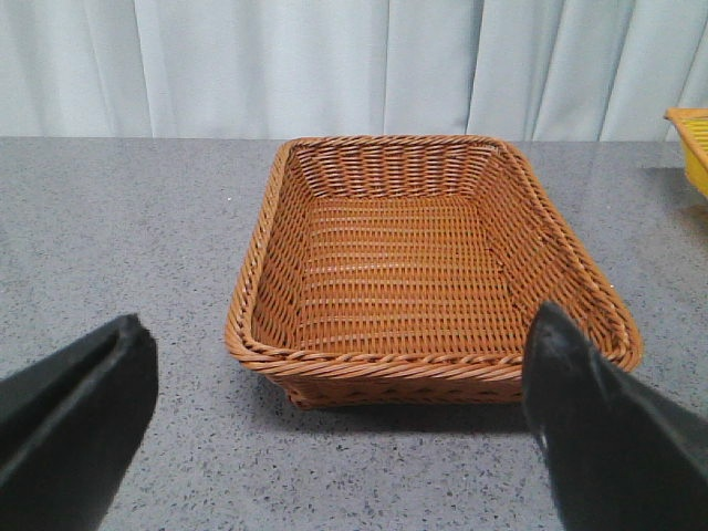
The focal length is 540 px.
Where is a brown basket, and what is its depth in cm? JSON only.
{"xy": [404, 260], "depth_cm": 48.0}
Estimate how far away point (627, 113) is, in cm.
74.6
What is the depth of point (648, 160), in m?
0.708
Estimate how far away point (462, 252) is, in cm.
49.0
